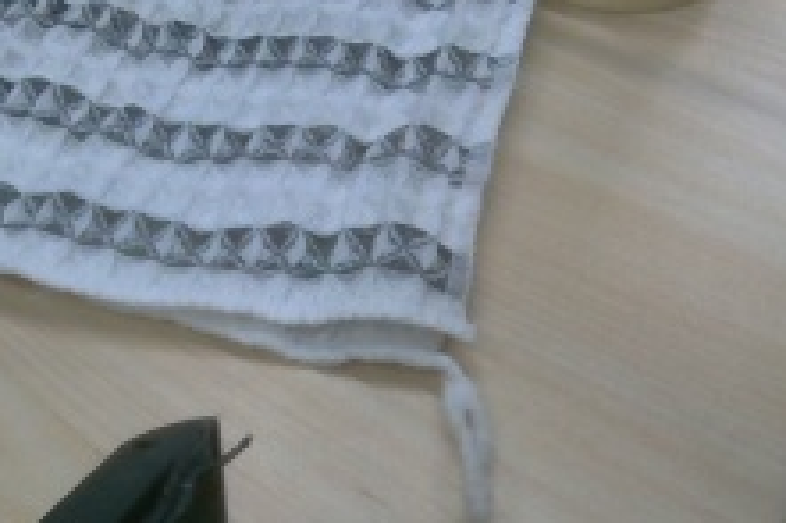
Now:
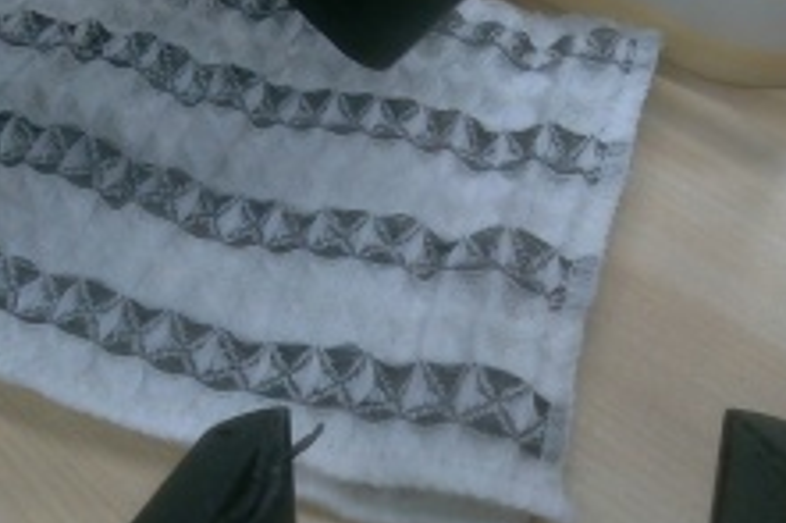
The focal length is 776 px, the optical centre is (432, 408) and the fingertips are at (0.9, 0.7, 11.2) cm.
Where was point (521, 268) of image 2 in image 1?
[425, 155]
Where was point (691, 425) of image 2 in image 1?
[577, 270]
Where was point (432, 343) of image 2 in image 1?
[353, 216]
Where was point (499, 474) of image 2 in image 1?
[409, 300]
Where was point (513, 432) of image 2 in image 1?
[419, 269]
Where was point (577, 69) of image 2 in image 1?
[471, 2]
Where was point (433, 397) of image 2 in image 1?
[355, 255]
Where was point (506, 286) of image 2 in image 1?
[413, 167]
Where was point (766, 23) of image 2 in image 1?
out of view
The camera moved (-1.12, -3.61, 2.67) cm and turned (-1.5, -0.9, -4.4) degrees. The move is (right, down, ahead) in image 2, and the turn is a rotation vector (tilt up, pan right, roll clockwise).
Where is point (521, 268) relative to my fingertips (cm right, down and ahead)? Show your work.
Match in image 1: (425, 155)
Lens distortion: small
Corrected for the turn = (425, 155) rotated by (1.5, 0.9, 4.4) degrees = (458, 133)
Parallax in y = 133 − 268 = -135 px
Pixels from centre = 133 − 408 = -275 px
Depth = (focal length × move down − pixels from centre × move ahead) / parallax = (776 × (-3.61) − (-275) × 2.67) / (-135) = (-2801.36 − (-734.25)) / (-135) = -2067.11 / (-135) = 15.3 cm
Right of the camera = (x − centre x) × depth / focal length = (521 − 432) × 15.3 / 776 = 1.8 cm
Down from the camera = (y − centre y) × depth / focal length = (268 − 408) × 15.3 / 776 = -2.8 cm
From the fingertips = (right, down, depth) − fingertips = (1.8, -2.8, 15.3) − (0.9, 0.7, 11.2) = (0.9, -3.5, 4.1) cm
Would closing now pinch that exact spot? no
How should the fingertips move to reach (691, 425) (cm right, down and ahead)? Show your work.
Match in image 1: (577, 270)
Lens distortion: small
Corrected for the turn = (577, 270) rotated by (1.5, 0.9, 4.4) degrees = (601, 261)
Parallax in y = 261 − 425 = -164 px
Pixels from centre = 261 − 408 = -147 px
Depth = (focal length × move down − pixels from centre × move ahead) / parallax = (776 × (-3.61) − (-147) × 2.67) / (-164) = (-2801.36 − (-392.49)) / (-164) = -2408.87 / (-164) = 14.7 cm
Right of the camera = (x − centre x) × depth / focal length = (691 − 432) × 14.7 / 776 = 4.9 cm
Down from the camera = (y − centre y) × depth / focal length = (425 − 408) × 14.7 / 776 = 0.3 cm
From the fingertips = (right, down, depth) − fingertips = (4.9, 0.3, 14.7) − (0.9, 0.7, 11.2) = (4.0, -0.4, 3.5) cm
Would closing now pinch that exact spot? no
